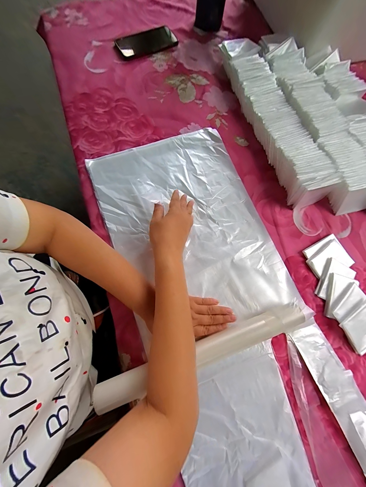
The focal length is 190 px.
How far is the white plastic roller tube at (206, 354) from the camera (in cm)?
31.8
